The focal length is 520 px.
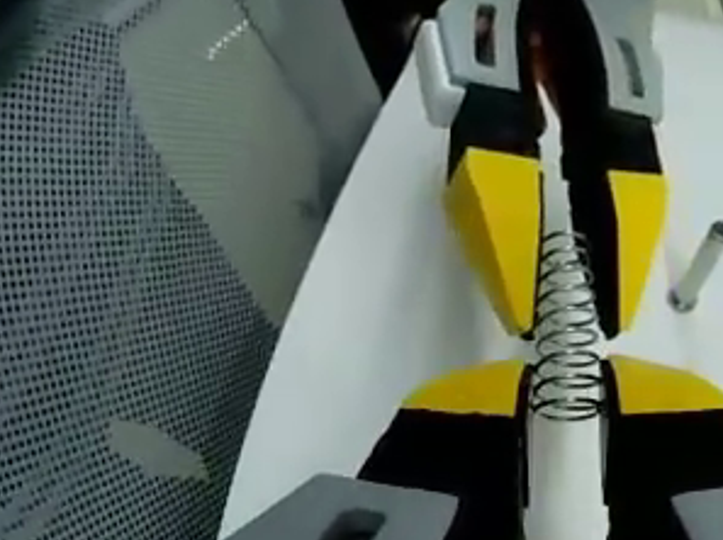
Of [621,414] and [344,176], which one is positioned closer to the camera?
[621,414]

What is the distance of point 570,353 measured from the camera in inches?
4.85

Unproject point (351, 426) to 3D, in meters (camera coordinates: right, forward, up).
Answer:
(-0.008, 0.218, -0.067)

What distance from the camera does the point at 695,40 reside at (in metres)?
0.403

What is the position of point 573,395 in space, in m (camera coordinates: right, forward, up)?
(0.049, 0.118, -0.033)

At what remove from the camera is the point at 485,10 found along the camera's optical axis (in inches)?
5.74

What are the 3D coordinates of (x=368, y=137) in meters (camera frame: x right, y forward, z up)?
(0.004, 0.337, 0.087)

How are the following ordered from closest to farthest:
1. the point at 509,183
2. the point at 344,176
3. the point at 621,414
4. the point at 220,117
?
the point at 621,414 → the point at 509,183 → the point at 220,117 → the point at 344,176

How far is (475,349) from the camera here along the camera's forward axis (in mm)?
234

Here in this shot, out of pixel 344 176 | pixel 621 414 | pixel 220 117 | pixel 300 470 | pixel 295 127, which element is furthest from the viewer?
pixel 344 176

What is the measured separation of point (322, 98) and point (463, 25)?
0.641 feet

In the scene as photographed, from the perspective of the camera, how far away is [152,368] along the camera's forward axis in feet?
0.736

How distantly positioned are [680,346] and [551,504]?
0.339ft

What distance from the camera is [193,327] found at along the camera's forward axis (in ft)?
0.802

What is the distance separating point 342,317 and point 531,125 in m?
0.147

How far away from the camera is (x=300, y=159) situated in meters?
0.312

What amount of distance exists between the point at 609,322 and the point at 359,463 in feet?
0.408

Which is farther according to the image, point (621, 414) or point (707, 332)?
point (707, 332)

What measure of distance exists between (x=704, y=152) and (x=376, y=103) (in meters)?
0.244

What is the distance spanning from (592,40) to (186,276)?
207 millimetres

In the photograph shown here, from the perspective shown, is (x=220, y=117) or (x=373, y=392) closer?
(x=373, y=392)

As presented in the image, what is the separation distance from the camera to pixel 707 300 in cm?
22.8

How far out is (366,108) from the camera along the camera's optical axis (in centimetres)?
35.6
